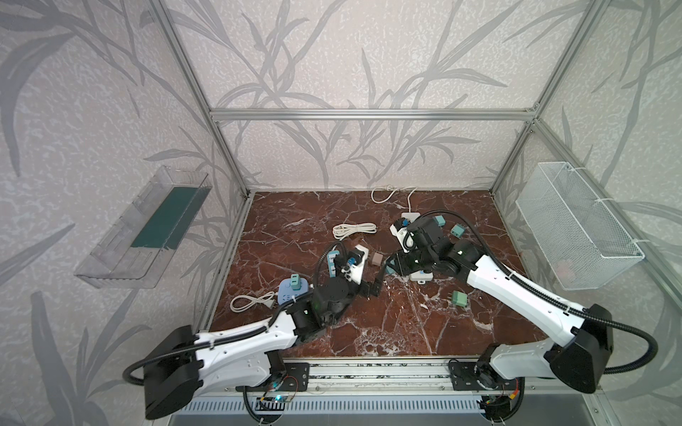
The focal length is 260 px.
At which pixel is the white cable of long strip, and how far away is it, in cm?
(415, 188), 125.6 cm
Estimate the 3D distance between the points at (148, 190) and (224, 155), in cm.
41.3
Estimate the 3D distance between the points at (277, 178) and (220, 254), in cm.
41.5
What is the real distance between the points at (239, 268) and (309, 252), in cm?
26.8
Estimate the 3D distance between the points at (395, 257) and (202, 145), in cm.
81.5
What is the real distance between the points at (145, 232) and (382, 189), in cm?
90.9
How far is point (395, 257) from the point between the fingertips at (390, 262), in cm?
10.6
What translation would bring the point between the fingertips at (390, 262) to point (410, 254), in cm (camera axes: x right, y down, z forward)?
3.9, -3.9, -10.6
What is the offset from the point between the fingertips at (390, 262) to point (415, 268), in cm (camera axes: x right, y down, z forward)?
5.0, -0.5, -11.0
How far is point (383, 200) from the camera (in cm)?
117.9
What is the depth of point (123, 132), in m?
0.64
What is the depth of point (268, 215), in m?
1.16
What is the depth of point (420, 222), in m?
0.61
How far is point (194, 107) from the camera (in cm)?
91.4
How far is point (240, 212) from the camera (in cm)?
123.1
